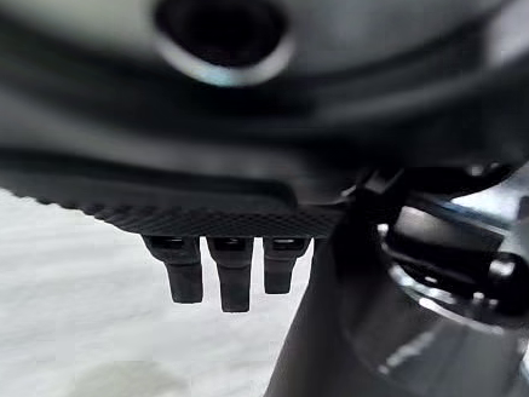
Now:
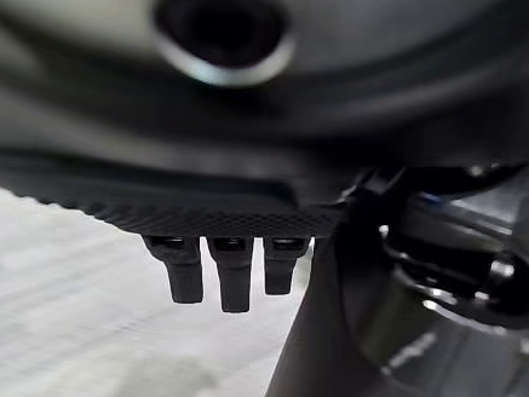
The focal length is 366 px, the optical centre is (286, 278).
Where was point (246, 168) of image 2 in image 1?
on the gripper
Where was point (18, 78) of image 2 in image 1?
on the gripper
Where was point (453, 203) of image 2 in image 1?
moved
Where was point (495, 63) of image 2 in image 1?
on the gripper
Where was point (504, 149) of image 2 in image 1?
on the gripper
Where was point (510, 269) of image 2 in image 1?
on the gripper
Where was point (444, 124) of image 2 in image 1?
on the gripper
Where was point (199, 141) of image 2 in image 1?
on the gripper
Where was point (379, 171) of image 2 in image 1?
on the gripper
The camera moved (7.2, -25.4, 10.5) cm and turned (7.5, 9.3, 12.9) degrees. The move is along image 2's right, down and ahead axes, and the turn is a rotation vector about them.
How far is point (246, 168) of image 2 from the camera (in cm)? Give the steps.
Same point in image 1: it moves with the camera, so can't triangulate
Estimated depth ≈ 5.7 cm
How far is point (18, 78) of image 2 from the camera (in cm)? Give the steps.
Same point in image 1: it moves with the camera, so can't triangulate
Estimated depth ≈ 4.6 cm
